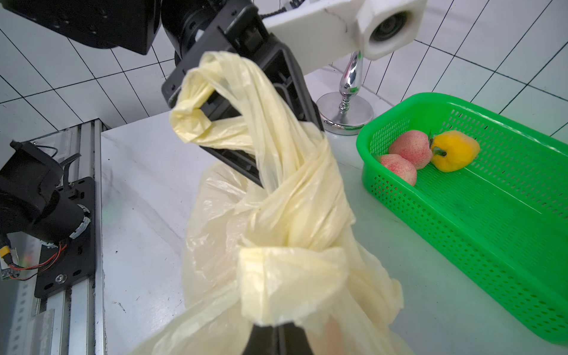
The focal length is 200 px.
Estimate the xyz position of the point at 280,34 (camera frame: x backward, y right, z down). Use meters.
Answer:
(-0.119, -0.002, -0.080)

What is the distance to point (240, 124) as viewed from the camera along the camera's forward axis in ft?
0.342

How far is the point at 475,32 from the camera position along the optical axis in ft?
1.303

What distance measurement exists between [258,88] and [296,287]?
7.7 cm

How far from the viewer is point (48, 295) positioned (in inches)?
10.77

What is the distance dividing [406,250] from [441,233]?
0.057m

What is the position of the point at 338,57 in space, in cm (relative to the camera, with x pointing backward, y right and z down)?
(-14.0, 3.7, -7.8)

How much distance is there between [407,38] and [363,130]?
9.53 inches

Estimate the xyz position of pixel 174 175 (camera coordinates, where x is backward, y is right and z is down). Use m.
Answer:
(-0.403, -0.227, -0.004)

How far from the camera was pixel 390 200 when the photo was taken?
1.142 ft

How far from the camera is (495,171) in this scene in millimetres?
389

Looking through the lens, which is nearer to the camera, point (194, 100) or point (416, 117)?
point (194, 100)

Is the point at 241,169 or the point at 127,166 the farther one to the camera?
the point at 127,166

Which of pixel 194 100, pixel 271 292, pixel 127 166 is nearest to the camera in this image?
pixel 271 292

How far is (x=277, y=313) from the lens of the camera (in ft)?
0.232

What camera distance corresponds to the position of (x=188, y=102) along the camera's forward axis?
3.95 inches

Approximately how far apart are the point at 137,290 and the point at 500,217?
606mm

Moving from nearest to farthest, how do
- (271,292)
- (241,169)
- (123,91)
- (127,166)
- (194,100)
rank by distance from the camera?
1. (271,292)
2. (194,100)
3. (241,169)
4. (127,166)
5. (123,91)

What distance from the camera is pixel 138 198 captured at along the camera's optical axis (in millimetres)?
370

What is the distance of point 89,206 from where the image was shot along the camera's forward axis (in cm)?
35.0

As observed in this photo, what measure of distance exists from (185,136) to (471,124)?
1.651 ft

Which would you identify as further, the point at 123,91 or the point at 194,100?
the point at 123,91

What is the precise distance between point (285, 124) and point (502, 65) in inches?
20.67
